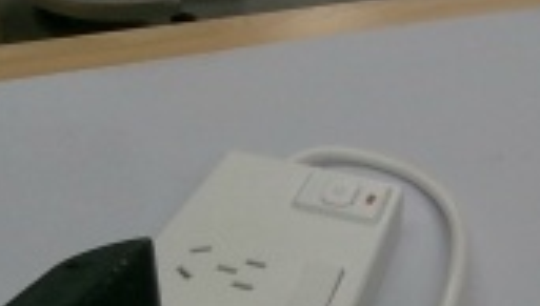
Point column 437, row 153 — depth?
370 millimeters
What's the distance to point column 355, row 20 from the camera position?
562 millimeters
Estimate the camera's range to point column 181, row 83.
437 millimeters
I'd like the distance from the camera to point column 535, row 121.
394 millimeters
